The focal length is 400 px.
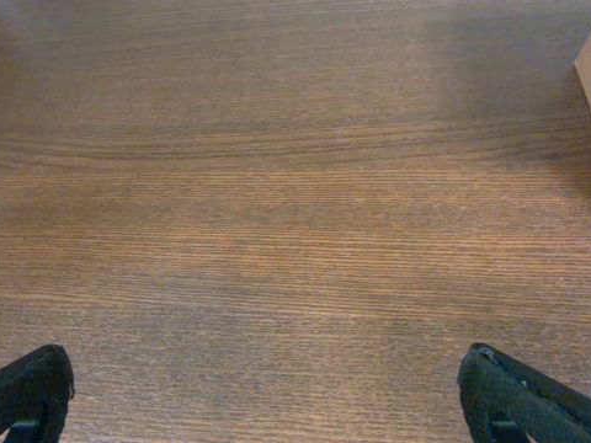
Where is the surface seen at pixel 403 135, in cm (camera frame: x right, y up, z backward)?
(7.0, 5.6, -26.6)

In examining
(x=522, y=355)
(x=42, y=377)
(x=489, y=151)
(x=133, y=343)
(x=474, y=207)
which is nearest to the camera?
(x=42, y=377)

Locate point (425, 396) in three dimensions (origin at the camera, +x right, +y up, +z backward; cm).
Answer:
(5.8, -7.9, -18.3)

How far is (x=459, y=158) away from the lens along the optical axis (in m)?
0.251

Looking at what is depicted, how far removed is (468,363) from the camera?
0.313 feet

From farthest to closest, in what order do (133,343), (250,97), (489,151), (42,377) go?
(250,97) > (489,151) > (133,343) > (42,377)

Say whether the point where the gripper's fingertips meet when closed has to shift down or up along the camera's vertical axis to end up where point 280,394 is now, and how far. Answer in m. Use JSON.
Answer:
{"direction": "down", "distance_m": 0.048}

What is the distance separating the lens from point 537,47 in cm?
29.7

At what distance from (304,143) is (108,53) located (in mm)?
224

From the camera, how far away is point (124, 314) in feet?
0.716

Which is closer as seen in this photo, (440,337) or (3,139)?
(440,337)

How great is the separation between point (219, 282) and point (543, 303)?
0.164m

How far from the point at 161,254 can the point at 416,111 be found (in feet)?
0.631

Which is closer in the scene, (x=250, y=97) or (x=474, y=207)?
(x=474, y=207)

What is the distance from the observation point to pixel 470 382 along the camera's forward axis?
0.094 metres

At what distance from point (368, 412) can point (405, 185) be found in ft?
0.426

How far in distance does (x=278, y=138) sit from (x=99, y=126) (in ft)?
0.484

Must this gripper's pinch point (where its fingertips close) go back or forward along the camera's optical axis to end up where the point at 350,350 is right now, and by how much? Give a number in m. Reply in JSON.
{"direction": "forward", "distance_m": 0.102}

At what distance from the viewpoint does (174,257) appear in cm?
23.5

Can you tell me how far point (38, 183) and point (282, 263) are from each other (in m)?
0.195

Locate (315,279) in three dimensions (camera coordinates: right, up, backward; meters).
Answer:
(0.011, -0.032, -0.218)

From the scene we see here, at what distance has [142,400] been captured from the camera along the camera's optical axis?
19.3 centimetres

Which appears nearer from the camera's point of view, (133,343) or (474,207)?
(133,343)

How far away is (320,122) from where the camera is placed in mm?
281

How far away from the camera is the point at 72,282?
23.3 cm

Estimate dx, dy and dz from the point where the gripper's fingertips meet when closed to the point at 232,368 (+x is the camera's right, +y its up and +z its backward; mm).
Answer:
(-25, -39, -102)

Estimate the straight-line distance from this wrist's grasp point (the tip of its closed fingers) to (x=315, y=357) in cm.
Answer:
10.8
